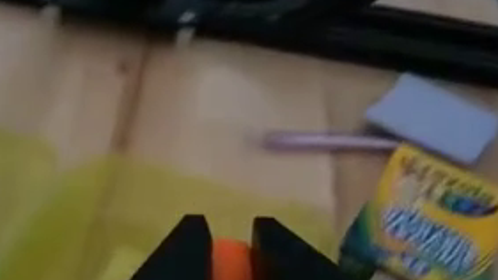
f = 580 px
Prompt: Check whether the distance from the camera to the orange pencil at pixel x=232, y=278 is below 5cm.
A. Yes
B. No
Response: B.

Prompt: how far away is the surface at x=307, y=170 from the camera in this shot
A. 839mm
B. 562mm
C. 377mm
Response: C.

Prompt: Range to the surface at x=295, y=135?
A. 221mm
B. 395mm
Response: B.

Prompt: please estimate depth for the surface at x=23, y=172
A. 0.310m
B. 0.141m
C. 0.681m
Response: A.

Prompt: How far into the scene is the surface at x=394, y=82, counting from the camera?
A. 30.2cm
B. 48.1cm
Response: B.

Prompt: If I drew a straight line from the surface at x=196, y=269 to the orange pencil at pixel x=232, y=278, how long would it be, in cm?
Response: 1.7cm

